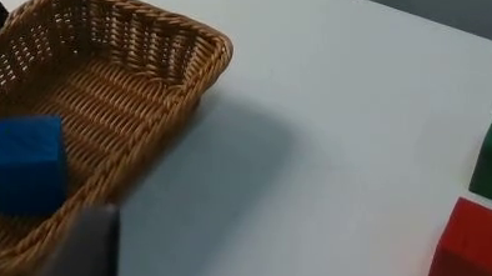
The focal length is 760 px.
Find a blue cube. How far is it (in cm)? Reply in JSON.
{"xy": [26, 152], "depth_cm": 53.4}
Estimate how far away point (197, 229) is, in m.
0.56
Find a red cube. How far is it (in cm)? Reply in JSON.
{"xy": [483, 245], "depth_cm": 48.3}
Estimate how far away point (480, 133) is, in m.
0.64
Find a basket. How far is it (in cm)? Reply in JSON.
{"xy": [90, 55], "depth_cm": 71.6}
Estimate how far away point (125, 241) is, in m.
0.55
